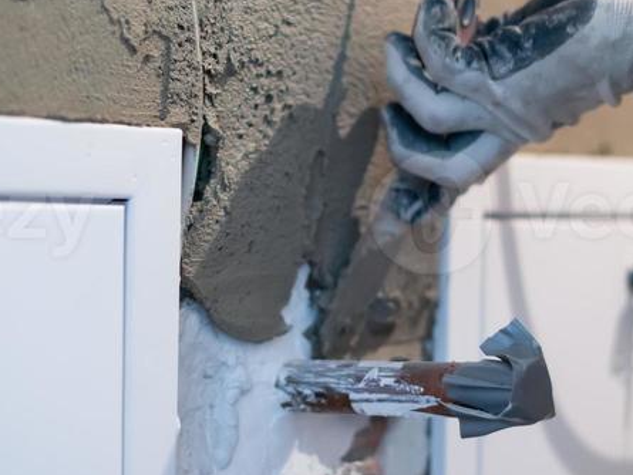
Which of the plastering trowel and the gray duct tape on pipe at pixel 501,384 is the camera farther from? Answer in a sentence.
I'd go with the plastering trowel.
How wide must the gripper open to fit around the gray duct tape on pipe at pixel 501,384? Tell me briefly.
About 5.4 cm, judging by the image.
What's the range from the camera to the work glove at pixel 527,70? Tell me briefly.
92.1 cm.
